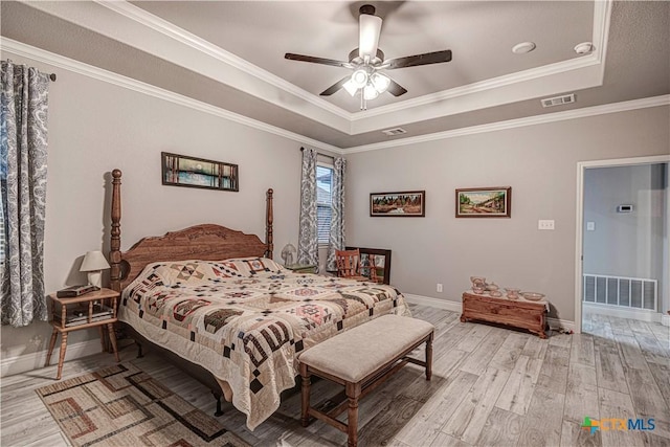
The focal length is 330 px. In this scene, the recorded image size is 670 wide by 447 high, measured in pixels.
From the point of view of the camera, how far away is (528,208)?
4.28 metres

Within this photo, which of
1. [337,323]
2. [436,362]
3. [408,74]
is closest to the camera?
[337,323]

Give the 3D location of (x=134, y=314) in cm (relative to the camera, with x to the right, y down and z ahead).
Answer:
(-178, 81, 291)

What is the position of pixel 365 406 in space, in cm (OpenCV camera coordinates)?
(22, 129, 230)

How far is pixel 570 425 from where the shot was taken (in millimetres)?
2104

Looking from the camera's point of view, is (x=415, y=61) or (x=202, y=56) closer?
(x=415, y=61)

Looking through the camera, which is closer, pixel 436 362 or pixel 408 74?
pixel 436 362

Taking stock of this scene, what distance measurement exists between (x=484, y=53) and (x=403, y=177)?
2.39 metres

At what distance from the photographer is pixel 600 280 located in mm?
4809

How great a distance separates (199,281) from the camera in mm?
3406

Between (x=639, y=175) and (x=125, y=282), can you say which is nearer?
(x=125, y=282)

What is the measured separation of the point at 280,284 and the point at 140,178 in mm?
1853

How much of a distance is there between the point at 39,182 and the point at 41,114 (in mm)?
570

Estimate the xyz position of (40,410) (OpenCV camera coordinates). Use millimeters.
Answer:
(-2003, 1274, 2221)

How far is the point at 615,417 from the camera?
220 cm

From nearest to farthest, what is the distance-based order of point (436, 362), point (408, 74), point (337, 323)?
point (337, 323)
point (436, 362)
point (408, 74)

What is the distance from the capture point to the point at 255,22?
2.78 metres

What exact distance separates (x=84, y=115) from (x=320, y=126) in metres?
2.73

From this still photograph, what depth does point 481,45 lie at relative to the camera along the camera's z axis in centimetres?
305

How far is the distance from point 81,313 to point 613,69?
17.1 ft

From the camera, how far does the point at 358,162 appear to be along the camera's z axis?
595cm

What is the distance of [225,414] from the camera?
86.3 inches

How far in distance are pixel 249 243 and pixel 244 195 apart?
67 centimetres
